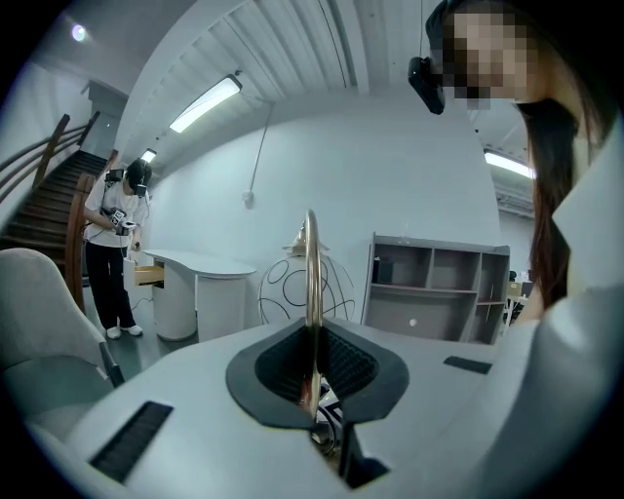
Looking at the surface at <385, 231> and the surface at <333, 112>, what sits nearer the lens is the surface at <385, 231>.
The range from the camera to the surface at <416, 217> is 76.7cm.
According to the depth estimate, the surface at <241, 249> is 119.2cm from the camera.
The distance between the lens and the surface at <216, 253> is 130.0cm.
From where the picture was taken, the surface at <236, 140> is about 142.3cm away.
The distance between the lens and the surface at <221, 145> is 152.3cm.
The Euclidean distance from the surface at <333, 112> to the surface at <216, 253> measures 170.6cm.
